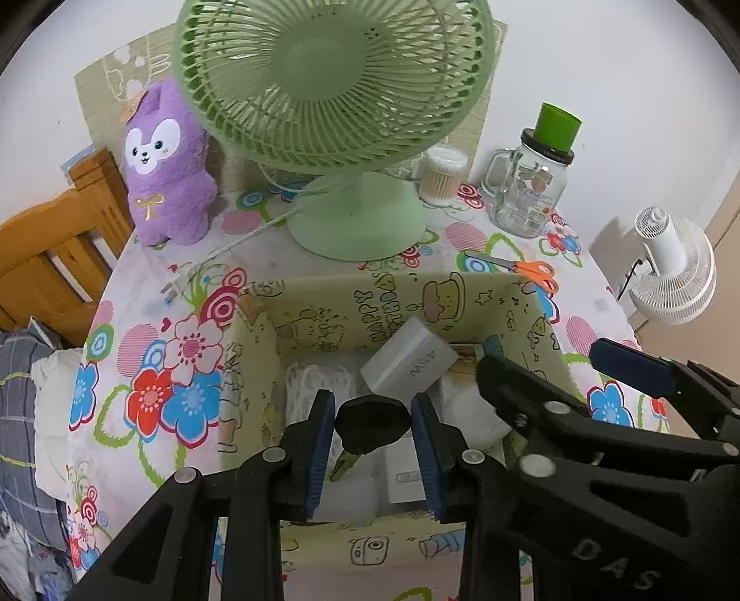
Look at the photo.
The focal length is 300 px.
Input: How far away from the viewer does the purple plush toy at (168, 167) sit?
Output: I'd say 263 mm.
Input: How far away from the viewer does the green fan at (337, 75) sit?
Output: I'd say 137 mm.
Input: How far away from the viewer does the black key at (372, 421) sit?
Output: I'd say 111 mm.
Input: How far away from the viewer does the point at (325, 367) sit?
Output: I'd say 222 mm.
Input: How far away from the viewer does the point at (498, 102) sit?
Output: I'd say 352 mm.
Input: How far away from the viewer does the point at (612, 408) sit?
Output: I'd say 231 mm.
